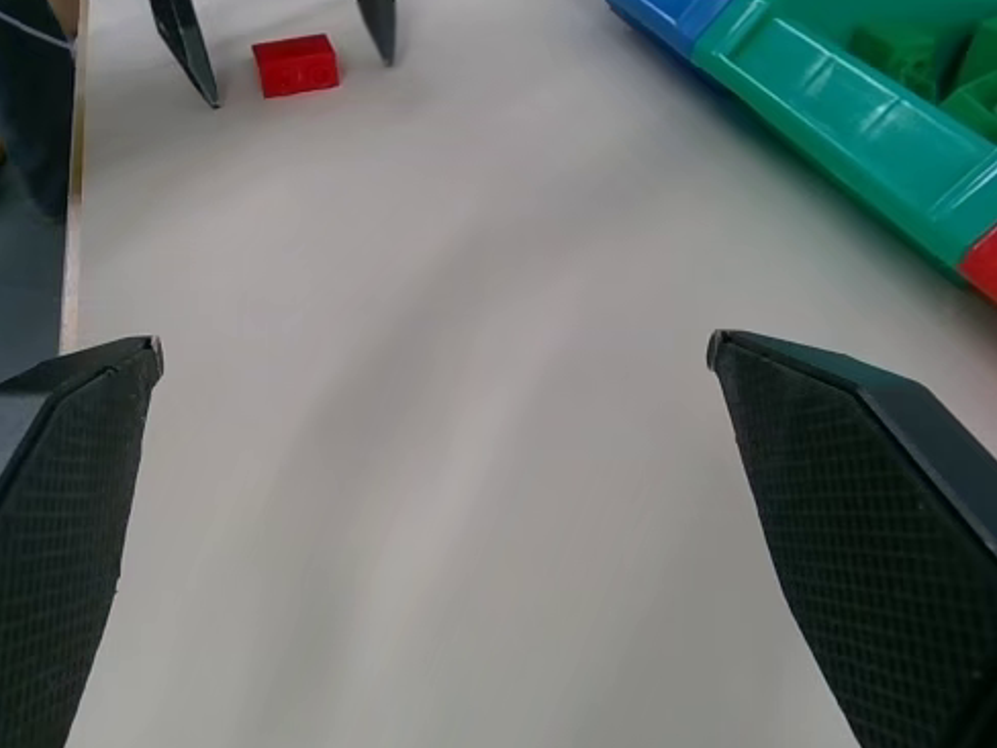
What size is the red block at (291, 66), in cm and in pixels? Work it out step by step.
Physical span ≈ 3.2 cm
Opposite edges: (259, 72), (336, 58)
Span in the image = √((336 - 259)² + (72 - 58)²) = 78 px
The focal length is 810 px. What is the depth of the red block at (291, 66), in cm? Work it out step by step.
Distance from the camera = focal length · physical span / span in the image = 810 · 3.2 / 78 = 33.2 cm
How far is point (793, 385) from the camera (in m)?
0.084
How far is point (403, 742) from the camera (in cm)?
15.5
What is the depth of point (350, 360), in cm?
23.3
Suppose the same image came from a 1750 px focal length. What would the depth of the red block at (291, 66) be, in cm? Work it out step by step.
Distance from the camera = focal length · physical span / span in the image = 1750 · 3.2 / 78 = 71.8 cm
